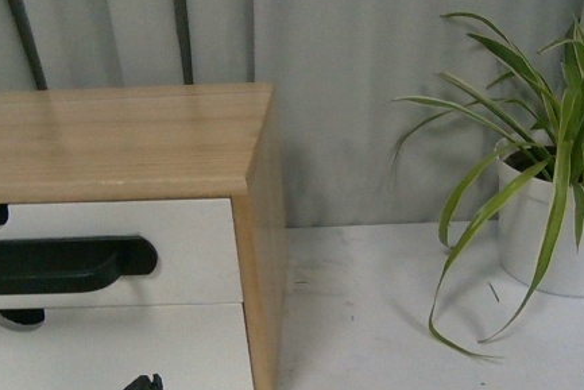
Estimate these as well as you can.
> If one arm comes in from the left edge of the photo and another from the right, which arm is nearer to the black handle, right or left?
left
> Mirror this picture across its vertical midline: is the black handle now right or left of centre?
right
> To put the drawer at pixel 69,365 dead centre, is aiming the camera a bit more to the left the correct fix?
yes
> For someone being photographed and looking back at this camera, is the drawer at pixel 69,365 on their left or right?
right
